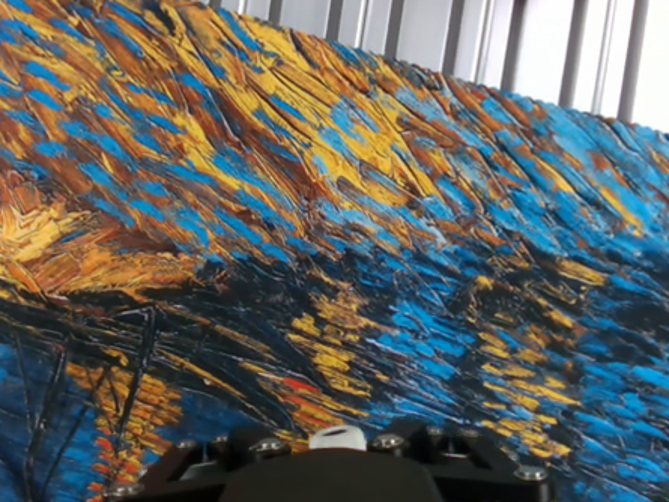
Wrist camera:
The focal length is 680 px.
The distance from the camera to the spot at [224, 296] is 0.47 metres.
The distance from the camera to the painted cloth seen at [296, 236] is 0.47 metres.
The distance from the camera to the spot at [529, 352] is 0.47 metres.
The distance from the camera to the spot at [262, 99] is 0.47 metres.
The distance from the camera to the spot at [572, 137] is 0.47 metres.
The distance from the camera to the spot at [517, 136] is 0.47 metres.
